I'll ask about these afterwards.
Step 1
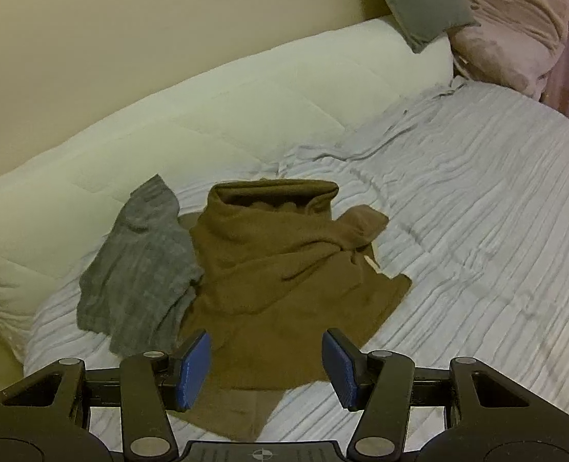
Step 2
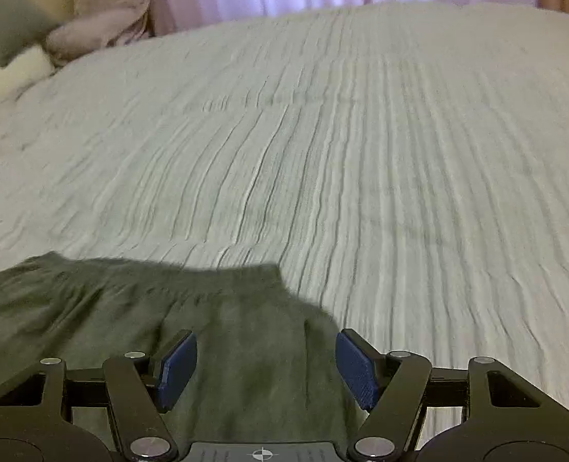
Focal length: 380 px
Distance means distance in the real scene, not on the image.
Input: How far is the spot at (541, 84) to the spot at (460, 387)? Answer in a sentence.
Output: The distance is about 53.9 cm.
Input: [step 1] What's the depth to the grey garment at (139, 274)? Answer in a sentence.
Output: That's 43.1 cm.
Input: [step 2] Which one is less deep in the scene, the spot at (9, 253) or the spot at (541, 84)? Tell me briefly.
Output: the spot at (9, 253)
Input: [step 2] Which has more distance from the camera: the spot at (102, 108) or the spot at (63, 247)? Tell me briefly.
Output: Farther: the spot at (102, 108)
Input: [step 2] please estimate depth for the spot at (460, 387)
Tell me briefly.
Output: About 7.9 cm.
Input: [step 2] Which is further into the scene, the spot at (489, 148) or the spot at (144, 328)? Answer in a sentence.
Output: It would be the spot at (489, 148).
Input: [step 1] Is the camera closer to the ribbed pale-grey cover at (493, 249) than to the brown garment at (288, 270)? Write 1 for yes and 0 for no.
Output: 0
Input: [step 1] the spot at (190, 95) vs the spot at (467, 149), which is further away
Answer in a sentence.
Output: My answer is the spot at (467, 149).
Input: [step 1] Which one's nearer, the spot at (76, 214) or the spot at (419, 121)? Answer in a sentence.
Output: The nearer one is the spot at (76, 214).
